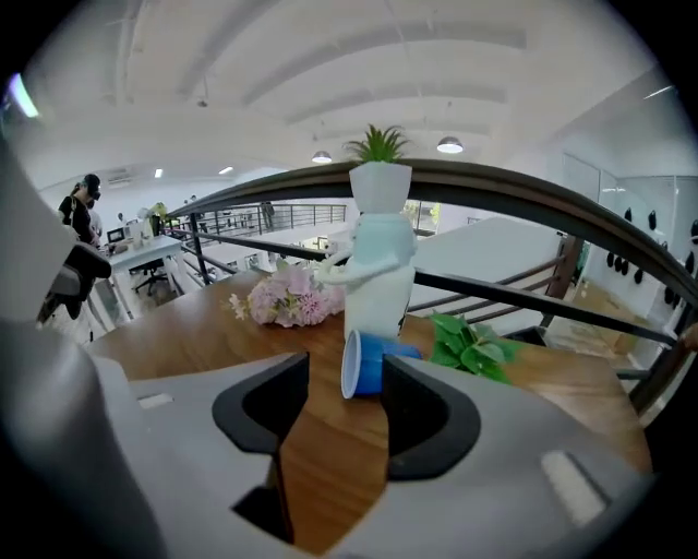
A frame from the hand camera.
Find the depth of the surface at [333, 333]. The depth is 0.252 m.
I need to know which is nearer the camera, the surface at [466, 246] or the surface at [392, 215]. The surface at [392, 215] is nearer the lens.
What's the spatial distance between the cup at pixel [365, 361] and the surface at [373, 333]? The distance is about 0.047 m.
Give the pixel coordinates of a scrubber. The camera can't see the scrubber from here.
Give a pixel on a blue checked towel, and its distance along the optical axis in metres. I can't find the blue checked towel in this picture.
